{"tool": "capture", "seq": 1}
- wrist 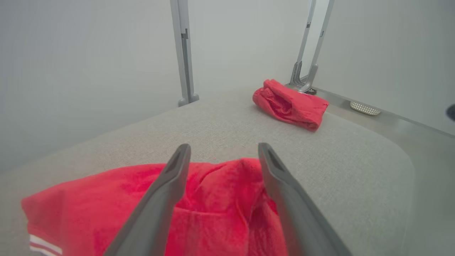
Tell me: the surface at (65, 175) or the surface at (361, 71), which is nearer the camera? It looks like the surface at (65, 175) is nearer.
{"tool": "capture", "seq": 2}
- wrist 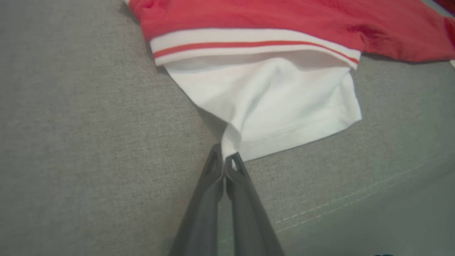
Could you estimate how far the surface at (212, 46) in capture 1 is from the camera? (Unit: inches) Roughly 29.3 inches from the viewpoint.
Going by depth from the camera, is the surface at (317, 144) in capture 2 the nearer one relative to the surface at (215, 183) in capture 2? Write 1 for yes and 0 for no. 0
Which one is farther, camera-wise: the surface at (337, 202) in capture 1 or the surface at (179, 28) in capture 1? That would be the surface at (179, 28) in capture 1.
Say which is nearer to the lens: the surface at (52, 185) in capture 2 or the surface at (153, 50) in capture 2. The surface at (52, 185) in capture 2 is closest.
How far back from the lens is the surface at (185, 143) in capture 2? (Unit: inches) 4.1 inches from the camera.
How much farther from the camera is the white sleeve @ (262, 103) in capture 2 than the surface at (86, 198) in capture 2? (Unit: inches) The white sleeve @ (262, 103) in capture 2 sits 1.3 inches further back.
